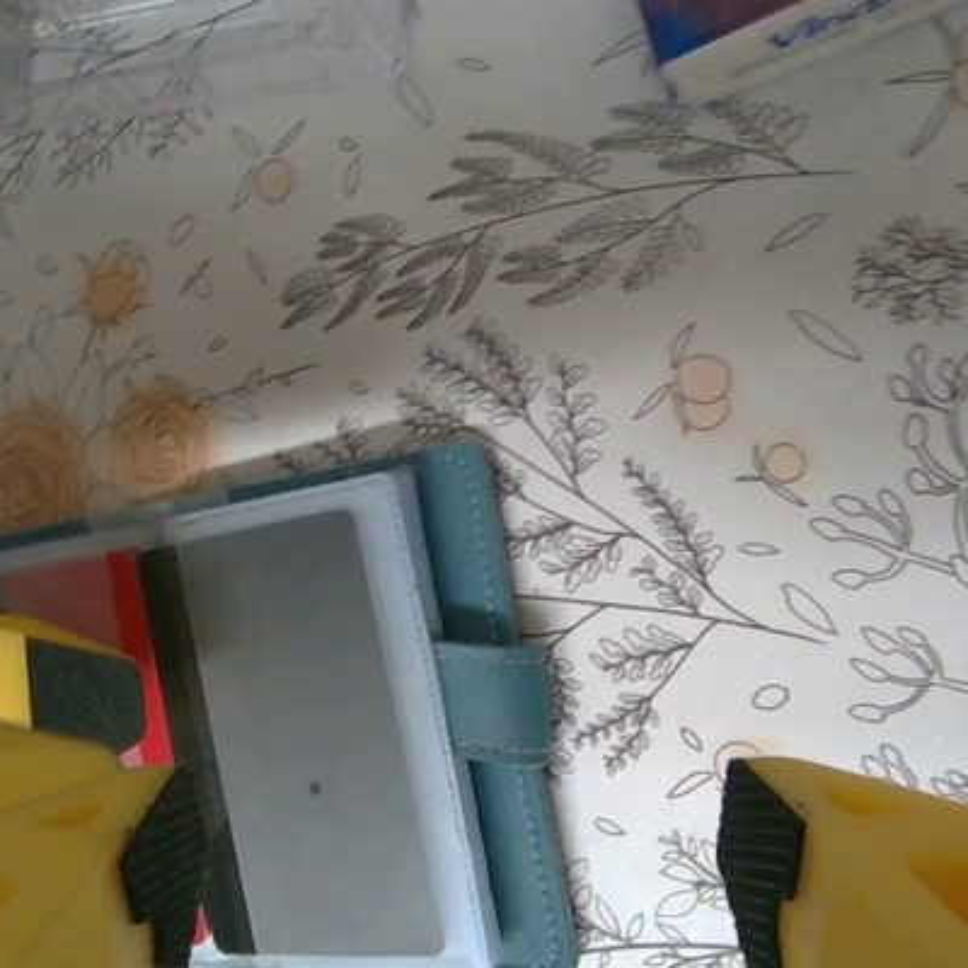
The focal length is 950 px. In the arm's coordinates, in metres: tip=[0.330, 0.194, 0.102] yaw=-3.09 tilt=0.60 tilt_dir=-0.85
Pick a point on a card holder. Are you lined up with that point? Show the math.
Card holder: at (361, 736)
Going straight down, the gripper lands at: (646, 643)
Error right in the image ≈ -0.052 m
Error up in the image ≈ -0.018 m
Image right, in the arm's axes = (cos(yaw), sin(yaw)) = (cos(-3.09), sin(-3.09)) = (-0.999, -0.052)
Image up, in the arm's axes = (-sin(yaw), cos(yaw)) = (0.052, -0.999)
Move = error right × image right + error up × image up = -0.052 × (-0.999, -0.052) + (-0.018) × (0.052, -0.999) = (0.051, 0.021) m
Target = tip + move = (0.330, 0.194) + (0.051, 0.021) = (0.381, 0.215) m
Length of the move = √(0.051² + 0.021²) = 0.055 m
Lined up (within 0.02 m)? 0.055 ≥ 0.02, so no
